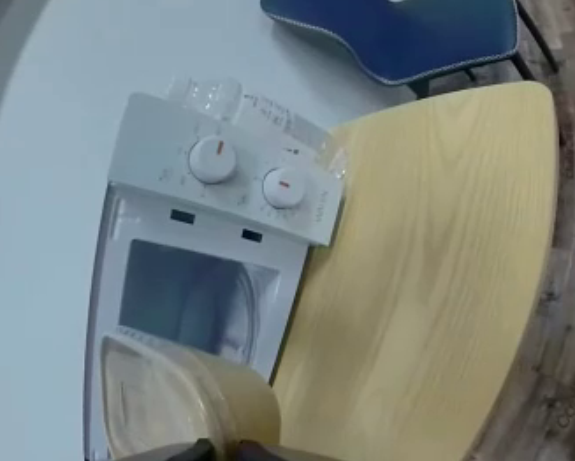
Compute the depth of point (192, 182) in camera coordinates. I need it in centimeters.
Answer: around 23 centimetres
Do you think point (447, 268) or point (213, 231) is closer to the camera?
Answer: point (447, 268)
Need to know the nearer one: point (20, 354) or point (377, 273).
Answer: point (377, 273)
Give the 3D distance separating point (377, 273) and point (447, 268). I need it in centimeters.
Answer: around 7 centimetres
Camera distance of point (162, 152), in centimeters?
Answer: around 21 centimetres
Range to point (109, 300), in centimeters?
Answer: around 21 centimetres
